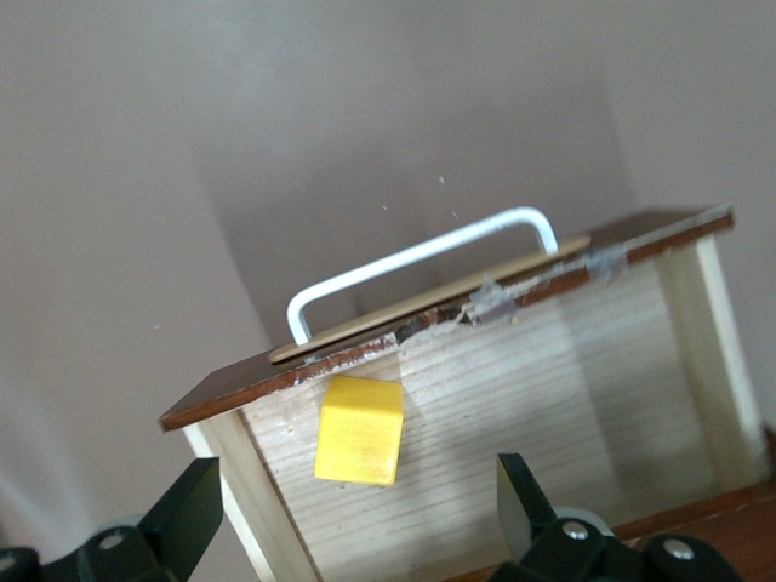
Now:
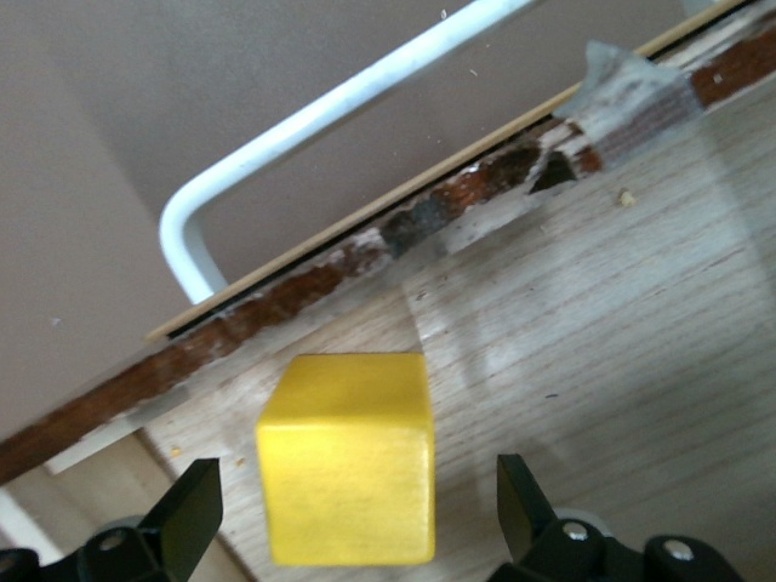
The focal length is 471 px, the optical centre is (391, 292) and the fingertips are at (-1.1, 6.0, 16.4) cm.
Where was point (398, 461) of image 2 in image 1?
[384, 432]
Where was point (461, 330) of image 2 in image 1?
[423, 374]
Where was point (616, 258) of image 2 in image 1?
[507, 348]
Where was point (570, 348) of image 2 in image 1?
[478, 392]
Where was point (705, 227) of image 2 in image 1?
[552, 339]
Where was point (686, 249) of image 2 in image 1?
[542, 348]
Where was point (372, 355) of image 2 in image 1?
[375, 380]
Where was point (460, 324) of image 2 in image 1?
[422, 370]
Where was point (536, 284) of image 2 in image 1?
[465, 355]
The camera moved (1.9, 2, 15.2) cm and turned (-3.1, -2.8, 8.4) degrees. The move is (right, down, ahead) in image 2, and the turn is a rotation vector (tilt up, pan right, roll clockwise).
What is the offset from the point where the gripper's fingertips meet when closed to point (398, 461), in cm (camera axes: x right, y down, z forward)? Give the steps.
Same point in image 1: (384, 432)
Lens distortion: small
Without the rotation = (384, 432) rotated by (3.1, 2.8, -8.4) degrees = (425, 403)
Disparity in y = 403 - 461 = -58 px
Pixels from centre = 403 - 292 = 111 px
Depth = (focal length * move down - pixels from centre * move ahead) / disparity = (471 * 2 - 111 * 15.2) / (-58) = (942 - 1687.2) / (-58) = -745.2 / (-58) = 12.8 cm
Right of the camera = (x - centre x) * depth / focal length = (398 - 391) * 12.8 / 471 = 0.2 cm
Down from the camera = (y - centre y) * depth / focal length = (461 - 292) * 12.8 / 471 = 4.6 cm
From the fingertips = (right, down, depth) - fingertips = (0.2, 4.6, 12.8) - (-1.1, 6.0, 16.4) = (1.3, -1.4, -3.6) cm
Is that point where the fingertips would close? maybe
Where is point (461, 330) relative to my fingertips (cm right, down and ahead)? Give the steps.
Same point in image 1: (423, 374)
Lens distortion: small
Without the rotation = (423, 374) rotated by (3.1, 2.8, -8.4) degrees = (456, 341)
Disparity in y = 341 - 330 = 11 px
Pixels from centre = 341 - 292 = 49 px
Depth = (focal length * move down - pixels from centre * move ahead) / disparity = (471 * 2 - 49 * 15.2) / 11 = (942 - 744.8) / 11 = 197.2 / 11 = 17.9 cm
Right of the camera = (x - centre x) * depth / focal length = (461 - 391) * 17.9 / 471 = 2.7 cm
Down from the camera = (y - centre y) * depth / focal length = (330 - 292) * 17.9 / 471 = 1.4 cm
From the fingertips = (right, down, depth) - fingertips = (2.7, 1.4, 17.9) - (-1.1, 6.0, 16.4) = (3.8, -4.6, 1.5) cm
Is that point where the fingertips would close? no
